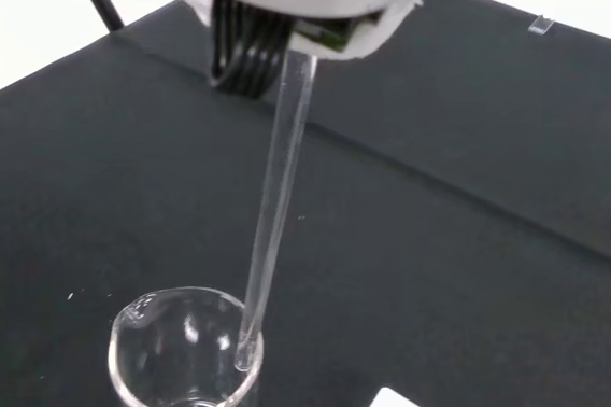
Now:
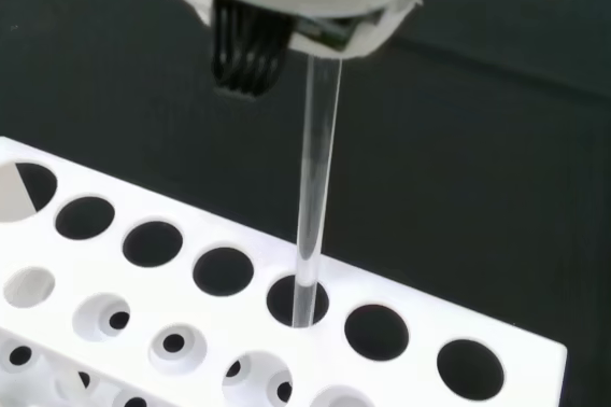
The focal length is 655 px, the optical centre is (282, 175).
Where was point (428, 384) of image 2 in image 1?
out of view
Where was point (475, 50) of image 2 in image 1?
out of view
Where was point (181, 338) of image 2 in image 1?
out of view
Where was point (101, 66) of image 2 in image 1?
[384, 268]
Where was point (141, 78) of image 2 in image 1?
[422, 286]
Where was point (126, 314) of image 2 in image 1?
out of view
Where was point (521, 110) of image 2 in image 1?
out of view
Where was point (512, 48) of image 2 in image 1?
out of view
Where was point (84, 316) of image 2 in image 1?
out of view
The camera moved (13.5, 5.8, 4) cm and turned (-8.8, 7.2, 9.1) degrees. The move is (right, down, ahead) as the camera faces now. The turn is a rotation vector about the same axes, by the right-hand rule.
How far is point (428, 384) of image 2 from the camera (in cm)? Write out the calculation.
In image 1: out of view, so can't triangulate
Depth: about 21.0 cm
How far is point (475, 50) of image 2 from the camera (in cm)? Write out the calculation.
In image 1: out of view, so can't triangulate
Depth: about 45.7 cm
